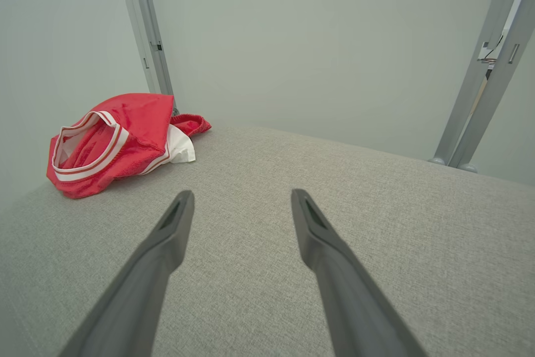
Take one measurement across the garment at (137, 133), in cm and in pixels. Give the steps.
Actual size: about 27.0 cm
Opposite edges: (48, 164), (194, 115)
Apparent size = sqrt((194 - 48)^2 + (164 - 115)^2) = 154 px
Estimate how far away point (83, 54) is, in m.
0.715
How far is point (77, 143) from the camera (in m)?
0.407
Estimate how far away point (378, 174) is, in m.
0.337
